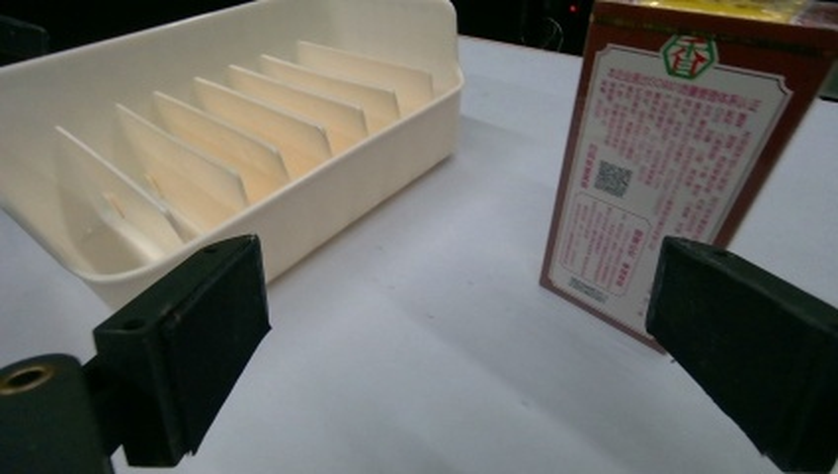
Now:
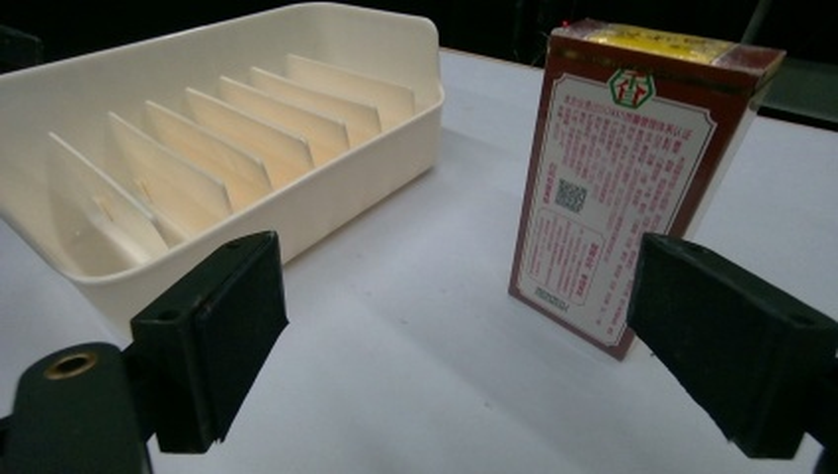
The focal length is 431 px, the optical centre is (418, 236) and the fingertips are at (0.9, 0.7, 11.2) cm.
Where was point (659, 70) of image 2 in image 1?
[722, 34]
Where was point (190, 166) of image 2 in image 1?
[202, 156]
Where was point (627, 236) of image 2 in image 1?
[677, 220]
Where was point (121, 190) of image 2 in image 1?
[132, 184]
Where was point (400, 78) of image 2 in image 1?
[417, 61]
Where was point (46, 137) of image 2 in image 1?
[52, 130]
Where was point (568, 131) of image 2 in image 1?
[611, 107]
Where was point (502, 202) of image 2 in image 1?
[526, 190]
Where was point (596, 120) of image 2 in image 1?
[645, 95]
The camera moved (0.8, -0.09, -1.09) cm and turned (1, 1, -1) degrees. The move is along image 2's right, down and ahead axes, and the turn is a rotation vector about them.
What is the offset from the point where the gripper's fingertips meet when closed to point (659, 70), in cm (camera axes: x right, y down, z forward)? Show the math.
In image 1: (722, 34)
Lens distortion: small
Without the rotation = (722, 34) rotated by (-1, -1, 1) degrees = (712, 51)
Parallax in x = 712 - 659 = 53 px
Pixels from centre = 712 - 418 = 294 px
Depth = (focal length * move right - pixels from centre * move ahead) / parallax = (431 * 0.8 - 294 * (-1.09)) / 53 = (344.8 - (-320.46)) / 53 = 665.26 / 53 = 12.6 cm
Right of the camera = (x - centre x) * depth / focal length = (659 - 418) * 12.6 / 431 = 7.0 cm
Down from the camera = (y - centre y) * depth / focal length = (70 - 236) * 12.6 / 431 = -4.9 cm
Offset = (right, down, depth) - fingertips = (7.0, -4.9, 12.6) - (0.9, 0.7, 11.2) = (6.1, -5.6, 1.4) cm
Would the fingertips close on that exact spot? no
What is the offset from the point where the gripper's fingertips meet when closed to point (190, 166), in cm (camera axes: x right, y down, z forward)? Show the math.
In image 1: (202, 156)
Lens distortion: small
Without the rotation = (202, 156) rotated by (-1, -1, 1) degrees = (195, 159)
Parallax in y = 159 - 166 = -7 px, too small to triangulate
Depth by eye ≈ 20.0 cm
Right of the camera = (x - centre x) * depth / focal length = (190 - 418) * 20.0 / 431 = -10.6 cm
Down from the camera = (y - centre y) * depth / focal length = (166 - 236) * 20.0 / 431 = -3.2 cm
Offset = (right, down, depth) - fingertips = (-10.6, -3.2, 20.0) - (0.9, 0.7, 11.2) = (-11.5, -3.9, 8.8) cm
Would the fingertips close on that exact spot? no
